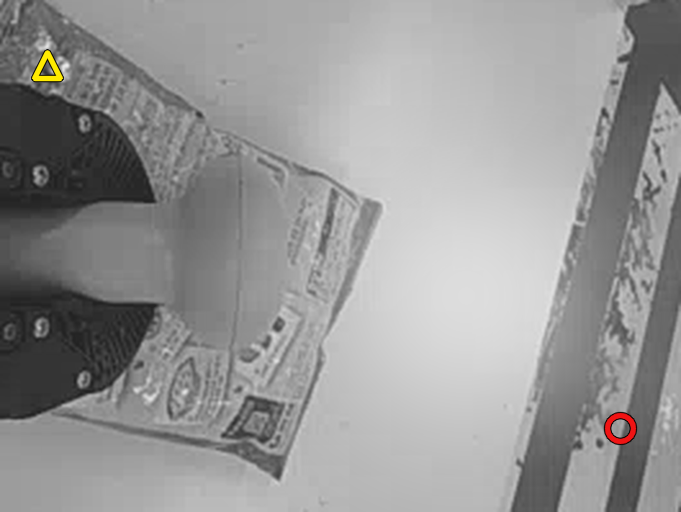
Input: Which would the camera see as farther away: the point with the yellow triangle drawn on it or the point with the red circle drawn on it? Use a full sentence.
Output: Comparing how far the point with the yellow triangle drawn on it and the point with the red circle drawn on it are from the camera, the farther is the point with the red circle drawn on it.
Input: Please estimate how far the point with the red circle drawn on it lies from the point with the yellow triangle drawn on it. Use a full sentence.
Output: The real-world distance between the point with the red circle drawn on it and the point with the yellow triangle drawn on it is approximately 2.673 m.
